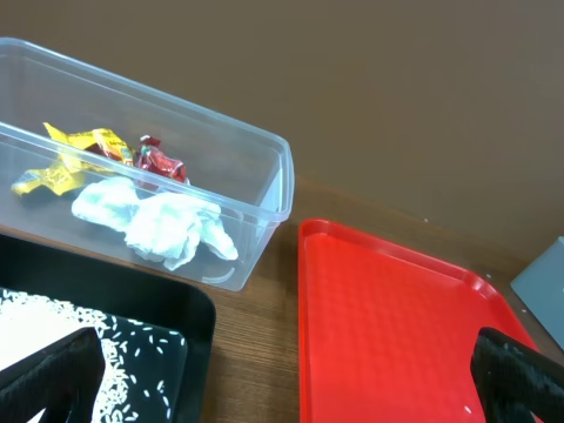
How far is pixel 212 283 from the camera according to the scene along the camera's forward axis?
0.347 meters

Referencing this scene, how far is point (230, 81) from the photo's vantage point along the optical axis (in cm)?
56.3

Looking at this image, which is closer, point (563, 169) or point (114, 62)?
point (114, 62)

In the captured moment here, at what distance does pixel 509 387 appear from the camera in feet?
0.259

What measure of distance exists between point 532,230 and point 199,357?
682 millimetres

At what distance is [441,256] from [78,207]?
49.0 cm

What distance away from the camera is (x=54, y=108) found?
16.64 inches

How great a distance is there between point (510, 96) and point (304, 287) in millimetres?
449

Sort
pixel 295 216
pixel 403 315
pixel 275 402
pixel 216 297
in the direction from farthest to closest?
1. pixel 295 216
2. pixel 403 315
3. pixel 216 297
4. pixel 275 402

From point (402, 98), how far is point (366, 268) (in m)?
0.276

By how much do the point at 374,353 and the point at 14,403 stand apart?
1.068 ft

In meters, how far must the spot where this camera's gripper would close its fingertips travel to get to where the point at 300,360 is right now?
0.230

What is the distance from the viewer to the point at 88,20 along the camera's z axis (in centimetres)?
52.3

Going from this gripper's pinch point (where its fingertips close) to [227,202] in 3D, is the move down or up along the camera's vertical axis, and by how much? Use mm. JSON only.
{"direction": "up", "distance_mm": 41}

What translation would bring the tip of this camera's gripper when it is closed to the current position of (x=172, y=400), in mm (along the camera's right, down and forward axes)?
(-72, 88, 151)

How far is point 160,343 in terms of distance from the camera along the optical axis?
0.908 feet

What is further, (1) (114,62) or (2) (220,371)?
(1) (114,62)

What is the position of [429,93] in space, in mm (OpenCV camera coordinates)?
(222, -178, 568)

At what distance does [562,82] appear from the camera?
0.555m

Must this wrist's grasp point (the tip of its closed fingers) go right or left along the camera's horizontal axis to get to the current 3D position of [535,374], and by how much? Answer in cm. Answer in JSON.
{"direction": "right", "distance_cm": 4.7}

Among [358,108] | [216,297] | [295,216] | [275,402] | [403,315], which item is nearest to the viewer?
[275,402]

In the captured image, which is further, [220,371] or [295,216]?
[295,216]

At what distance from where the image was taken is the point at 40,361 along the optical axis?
0.244 ft

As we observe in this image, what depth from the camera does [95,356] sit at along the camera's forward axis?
3.67 inches

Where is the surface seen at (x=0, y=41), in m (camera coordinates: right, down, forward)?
(-0.276, -0.167, 0.377)

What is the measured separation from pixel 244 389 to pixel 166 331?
72 millimetres

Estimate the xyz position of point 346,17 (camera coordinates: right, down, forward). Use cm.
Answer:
(8.7, -26.5, 51.6)
